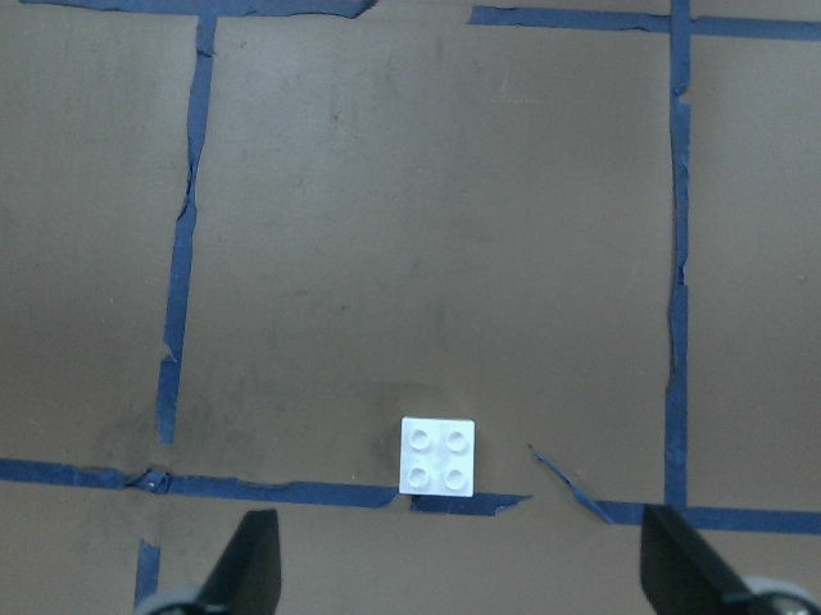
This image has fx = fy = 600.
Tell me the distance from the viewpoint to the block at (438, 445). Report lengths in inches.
10.1in.
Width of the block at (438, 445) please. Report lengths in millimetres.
31mm.
